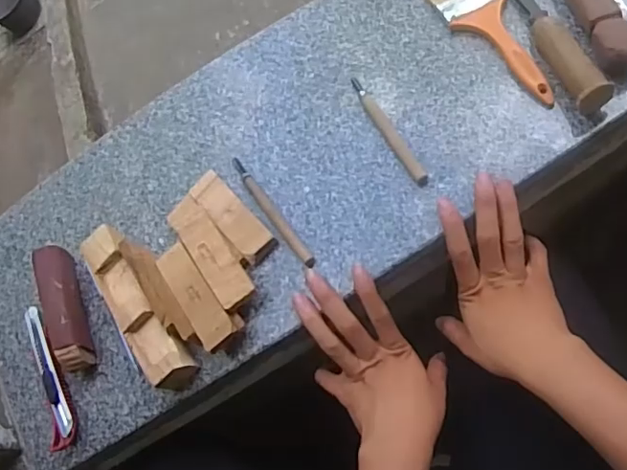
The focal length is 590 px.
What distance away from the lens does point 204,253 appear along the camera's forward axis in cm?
51.0

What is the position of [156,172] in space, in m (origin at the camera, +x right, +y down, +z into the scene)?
(-0.162, -0.055, 0.585)

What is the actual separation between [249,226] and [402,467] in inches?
9.32

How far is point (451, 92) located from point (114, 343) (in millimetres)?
402

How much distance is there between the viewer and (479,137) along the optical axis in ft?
1.624

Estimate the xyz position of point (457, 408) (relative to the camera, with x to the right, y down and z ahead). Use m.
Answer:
(0.120, 0.159, 0.511)

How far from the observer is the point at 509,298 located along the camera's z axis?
468 mm

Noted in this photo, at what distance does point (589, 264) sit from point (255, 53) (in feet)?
2.419

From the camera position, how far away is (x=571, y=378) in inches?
15.82

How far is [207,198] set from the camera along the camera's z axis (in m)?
0.543

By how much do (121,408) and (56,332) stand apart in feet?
0.292

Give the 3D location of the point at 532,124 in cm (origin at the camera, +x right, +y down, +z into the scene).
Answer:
(19.2, -9.7, 48.6)

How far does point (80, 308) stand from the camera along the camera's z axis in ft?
1.819

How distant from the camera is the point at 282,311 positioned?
0.507 meters

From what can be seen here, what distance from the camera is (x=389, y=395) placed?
46.3 centimetres

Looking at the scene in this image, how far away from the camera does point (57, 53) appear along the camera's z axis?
1.714 m
